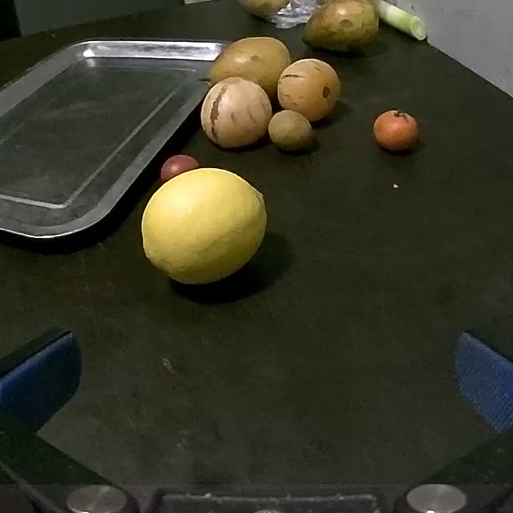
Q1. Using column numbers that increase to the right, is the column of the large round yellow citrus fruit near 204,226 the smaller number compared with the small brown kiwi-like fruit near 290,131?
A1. yes

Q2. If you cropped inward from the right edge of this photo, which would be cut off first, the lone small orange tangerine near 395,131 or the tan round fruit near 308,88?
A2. the lone small orange tangerine

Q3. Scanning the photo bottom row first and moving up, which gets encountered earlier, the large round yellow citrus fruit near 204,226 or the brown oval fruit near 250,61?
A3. the large round yellow citrus fruit

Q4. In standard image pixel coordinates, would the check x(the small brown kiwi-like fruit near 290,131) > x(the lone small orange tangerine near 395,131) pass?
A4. no

